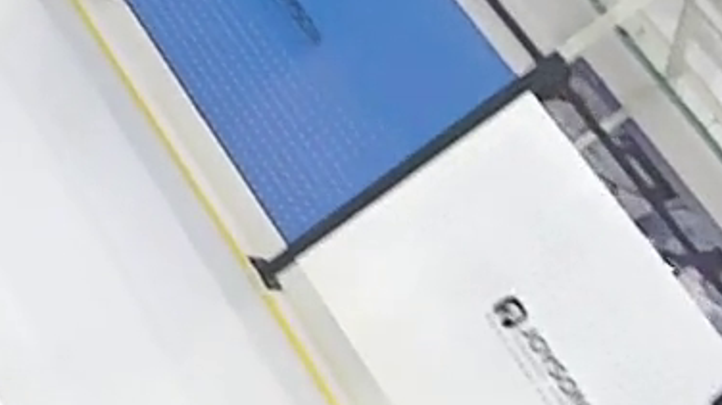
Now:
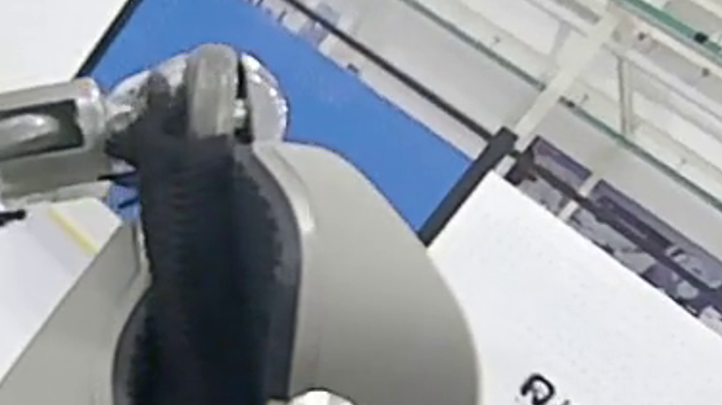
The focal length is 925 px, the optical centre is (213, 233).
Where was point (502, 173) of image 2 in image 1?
[535, 91]
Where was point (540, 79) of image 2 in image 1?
[602, 1]
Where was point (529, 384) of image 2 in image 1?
[503, 304]
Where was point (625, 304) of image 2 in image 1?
[617, 247]
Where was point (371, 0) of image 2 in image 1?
out of view
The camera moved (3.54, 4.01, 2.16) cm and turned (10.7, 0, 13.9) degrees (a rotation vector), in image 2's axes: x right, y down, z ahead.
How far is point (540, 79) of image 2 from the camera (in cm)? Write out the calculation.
Same point in image 1: (602, 1)
Lens distortion: too large to triangulate
Depth ≈ 475.4 cm
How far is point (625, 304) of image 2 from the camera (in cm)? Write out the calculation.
Same point in image 1: (617, 247)
Lens distortion: too large to triangulate
Depth ≈ 275.6 cm
